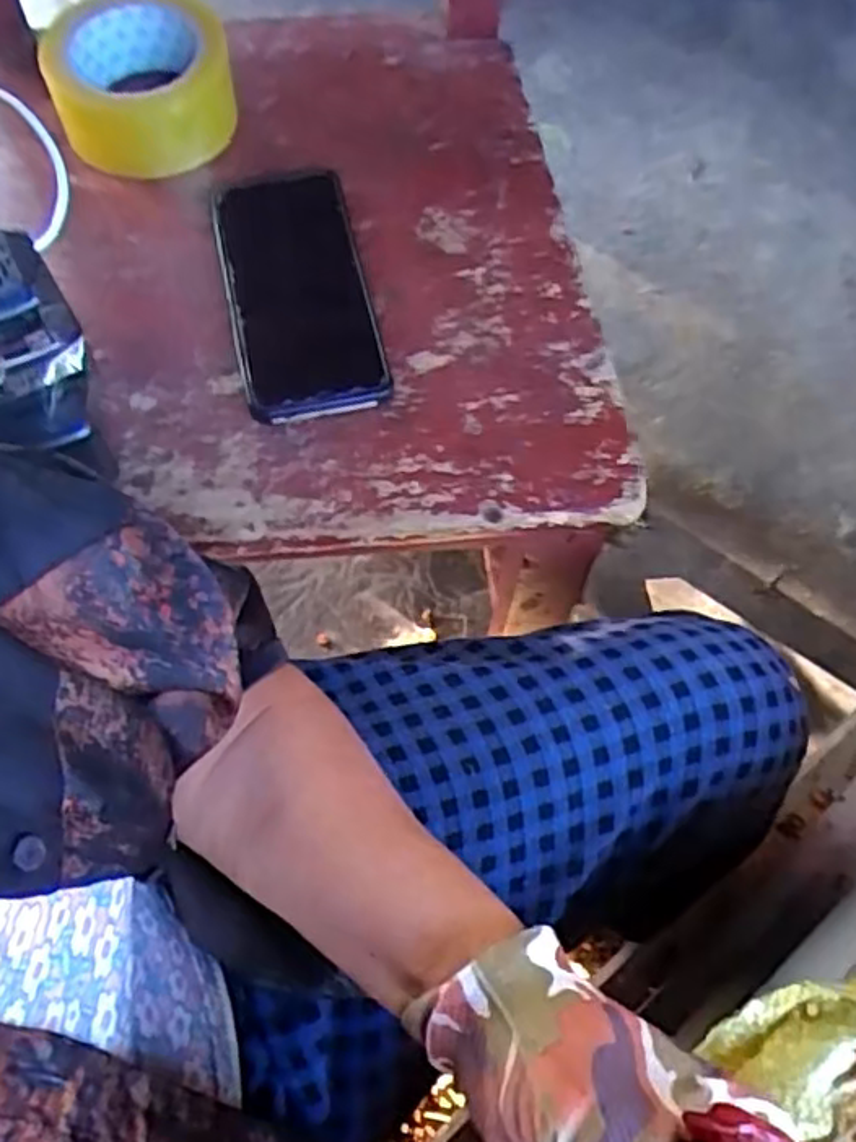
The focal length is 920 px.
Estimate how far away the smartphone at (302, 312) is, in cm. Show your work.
Opposite edges: (273, 177), (325, 416)
Actual span across the line of sight ≈ 14.0 cm
Span in pixels = √((325 - 273)² + (416 - 177)²) = 245 px
Distance = focal length × actual span / span in pixels = 920 × 14.0 / 245 = 52.6 cm
